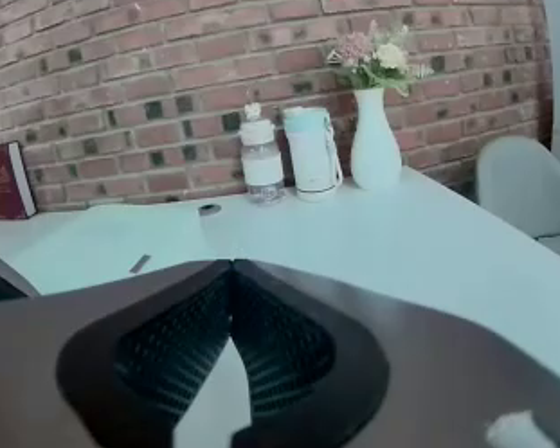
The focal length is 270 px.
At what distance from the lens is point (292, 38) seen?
49.7 cm

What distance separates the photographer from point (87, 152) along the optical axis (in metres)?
0.56

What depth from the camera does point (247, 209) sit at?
0.56 meters

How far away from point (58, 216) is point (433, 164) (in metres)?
1.00

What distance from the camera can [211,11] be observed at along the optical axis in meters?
0.45

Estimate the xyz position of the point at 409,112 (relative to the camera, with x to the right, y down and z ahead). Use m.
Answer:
(0.327, -0.251, 0.611)

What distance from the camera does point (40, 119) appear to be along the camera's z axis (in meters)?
0.50

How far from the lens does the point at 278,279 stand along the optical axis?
0.10 metres

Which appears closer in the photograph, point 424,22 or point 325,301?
point 325,301

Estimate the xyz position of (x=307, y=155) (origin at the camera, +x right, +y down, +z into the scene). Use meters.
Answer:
(0.053, -0.124, 0.501)

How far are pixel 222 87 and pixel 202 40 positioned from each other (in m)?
0.12

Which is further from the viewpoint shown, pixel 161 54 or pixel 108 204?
pixel 108 204

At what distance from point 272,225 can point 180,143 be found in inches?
11.62

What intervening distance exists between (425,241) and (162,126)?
560 mm

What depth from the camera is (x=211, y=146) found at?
1.947ft

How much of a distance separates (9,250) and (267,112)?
66.9cm

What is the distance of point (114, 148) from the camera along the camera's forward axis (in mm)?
567

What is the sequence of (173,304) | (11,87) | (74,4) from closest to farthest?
(173,304), (74,4), (11,87)

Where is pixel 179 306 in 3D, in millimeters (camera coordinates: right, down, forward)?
(-27, 24, 75)

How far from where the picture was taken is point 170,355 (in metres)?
0.08

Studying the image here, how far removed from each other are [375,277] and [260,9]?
0.55m

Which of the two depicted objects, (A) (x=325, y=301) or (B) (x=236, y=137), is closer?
(A) (x=325, y=301)

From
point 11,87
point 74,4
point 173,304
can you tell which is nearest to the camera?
point 173,304
